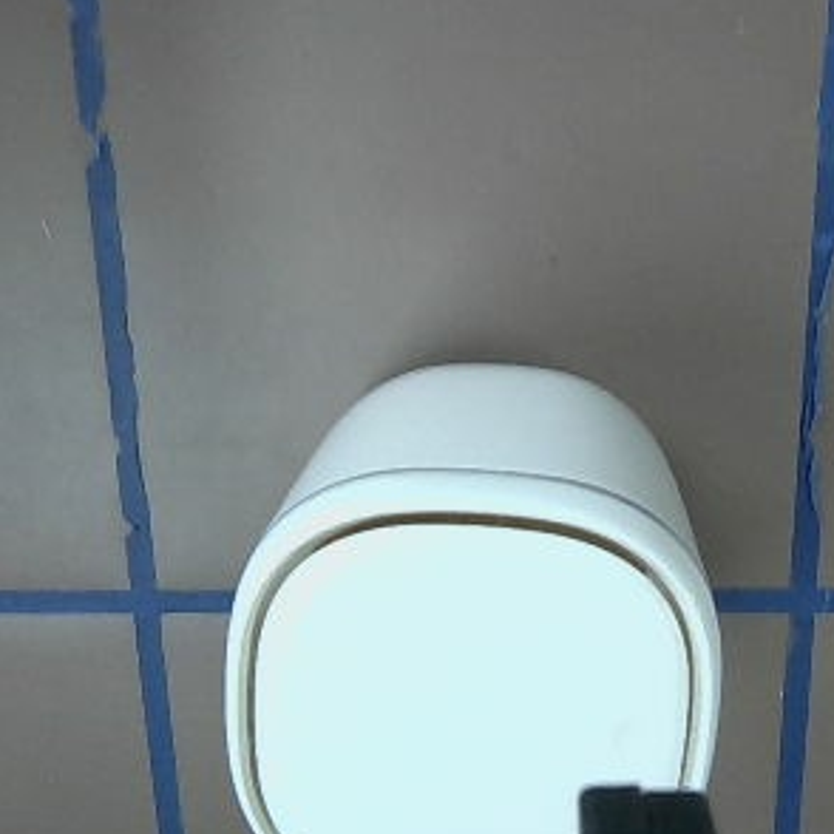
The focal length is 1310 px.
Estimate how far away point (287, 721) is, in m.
0.35
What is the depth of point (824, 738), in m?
0.50
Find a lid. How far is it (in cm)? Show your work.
Position in the image: (455, 673)
Edges: (245, 704), (689, 736)
Size in pixels = √((689 - 245)² + (736 - 704)²) = 445 px
Physical size ≈ 11.8 cm
Distance = focal length · physical size / size in pixels = 1310 · 11.8 / 445 = 34.7 cm
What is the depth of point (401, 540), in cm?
32.9
